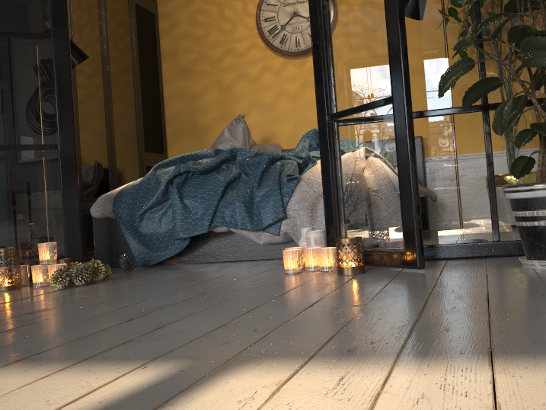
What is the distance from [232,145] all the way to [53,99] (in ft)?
5.92

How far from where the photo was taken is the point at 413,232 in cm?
249

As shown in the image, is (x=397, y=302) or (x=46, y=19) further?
(x=46, y=19)

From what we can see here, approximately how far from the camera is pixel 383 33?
8.52 feet

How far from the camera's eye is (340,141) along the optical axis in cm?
292

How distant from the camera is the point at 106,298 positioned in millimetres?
2438

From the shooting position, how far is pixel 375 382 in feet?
3.39

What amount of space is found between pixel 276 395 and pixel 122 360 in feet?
1.53

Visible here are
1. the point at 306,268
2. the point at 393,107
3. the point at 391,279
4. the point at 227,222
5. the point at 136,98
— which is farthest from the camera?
the point at 136,98

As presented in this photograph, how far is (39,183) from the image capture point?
3.33 m

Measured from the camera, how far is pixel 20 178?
329 centimetres

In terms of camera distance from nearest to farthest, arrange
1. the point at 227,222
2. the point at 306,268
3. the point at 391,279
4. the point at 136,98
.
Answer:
1. the point at 391,279
2. the point at 306,268
3. the point at 227,222
4. the point at 136,98

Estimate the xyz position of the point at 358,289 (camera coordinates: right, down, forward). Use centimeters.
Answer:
(27, 27, 212)

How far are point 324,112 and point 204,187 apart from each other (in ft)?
3.23

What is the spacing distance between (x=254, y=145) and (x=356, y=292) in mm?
3152

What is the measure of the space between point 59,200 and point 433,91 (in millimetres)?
1877

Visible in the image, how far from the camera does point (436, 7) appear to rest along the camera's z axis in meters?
2.88

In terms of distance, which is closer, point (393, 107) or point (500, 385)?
point (500, 385)

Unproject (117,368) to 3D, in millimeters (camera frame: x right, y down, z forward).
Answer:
(-288, 303, 1278)

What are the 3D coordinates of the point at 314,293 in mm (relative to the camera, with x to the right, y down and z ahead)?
(130, 278, 2124)

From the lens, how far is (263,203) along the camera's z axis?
349cm

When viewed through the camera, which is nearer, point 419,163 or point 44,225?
point 419,163

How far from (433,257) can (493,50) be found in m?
0.92
